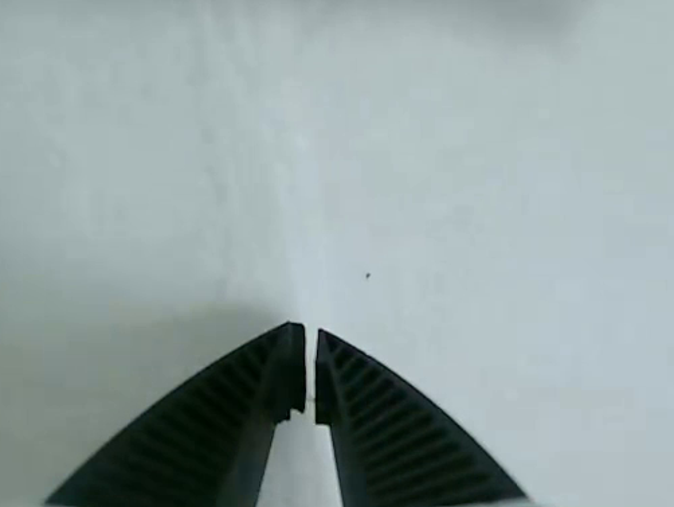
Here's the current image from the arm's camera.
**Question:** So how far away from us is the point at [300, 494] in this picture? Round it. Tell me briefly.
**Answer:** Close to 5 inches.

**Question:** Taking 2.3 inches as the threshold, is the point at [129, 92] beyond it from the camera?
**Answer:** yes

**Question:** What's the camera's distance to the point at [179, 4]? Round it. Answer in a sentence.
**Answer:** The depth is 5 inches.

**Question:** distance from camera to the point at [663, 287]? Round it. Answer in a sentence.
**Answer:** It's 6 inches away.

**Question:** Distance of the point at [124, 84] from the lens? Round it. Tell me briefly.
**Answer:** About 5 inches from the camera.

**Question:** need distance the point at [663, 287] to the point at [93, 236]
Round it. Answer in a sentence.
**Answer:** They're about 5 inches apart.

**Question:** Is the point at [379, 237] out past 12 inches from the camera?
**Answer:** no

